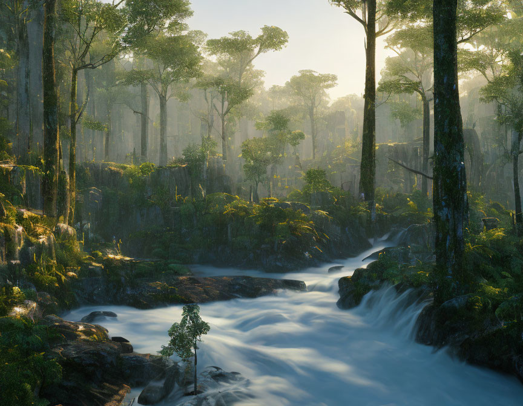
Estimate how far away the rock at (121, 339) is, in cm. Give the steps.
Edges: (111, 340), (129, 341)
True size ≈ 37.9 cm
Size in pixels = √((129 - 111)² + (341 - 340)²) = 18 px
Focal length ≈ 410 px
Depth = focal length · true size / size in pixels = 410 · 37.9 / 18 = 863.3 cm
